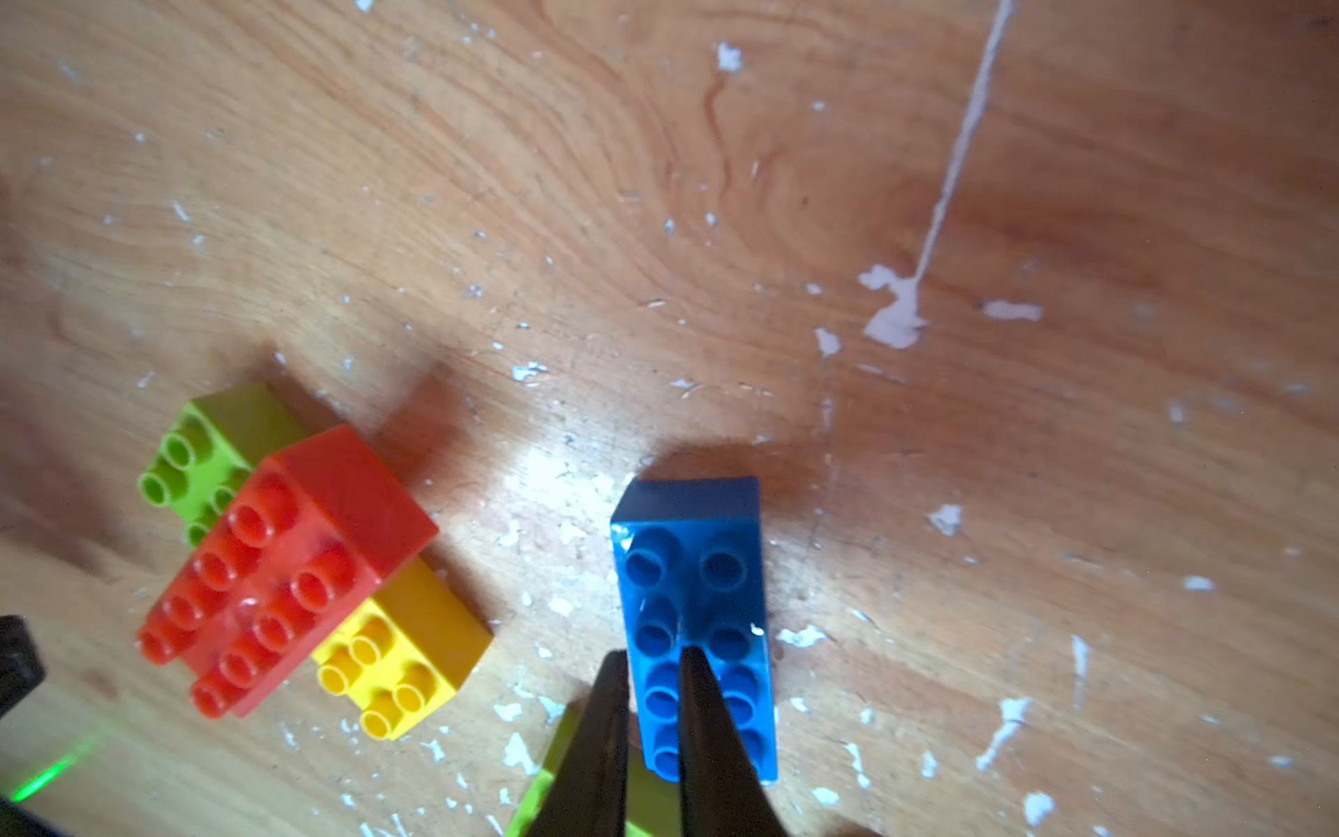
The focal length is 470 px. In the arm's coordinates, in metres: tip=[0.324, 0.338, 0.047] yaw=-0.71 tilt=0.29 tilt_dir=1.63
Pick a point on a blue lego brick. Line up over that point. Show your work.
Blue lego brick: pixel (692, 579)
Spot straight below the gripper: (666, 645)
Offset right in the image ≈ 0.006 m
Offset up in the image ≈ 0.016 m
Image right, in the arm's axes = (cos(yaw), sin(yaw)) = (cos(-0.71), sin(-0.71)) = (0.758, -0.652)
Image up, in the arm's axes = (-sin(yaw), cos(yaw)) = (0.652, 0.758)
Move = offset right × image right + offset up × image up = 0.006 × (0.758, -0.652) + 0.016 × (0.652, 0.758) = (0.015, 0.008) m
New position = tip + move = (0.324, 0.338) + (0.015, 0.008) = (0.339, 0.346) m
Distance to move = √(0.015² + 0.008²) = 0.017 m
Lined up before the move (within 0.02 m)? 0.017 < 0.02, so yes
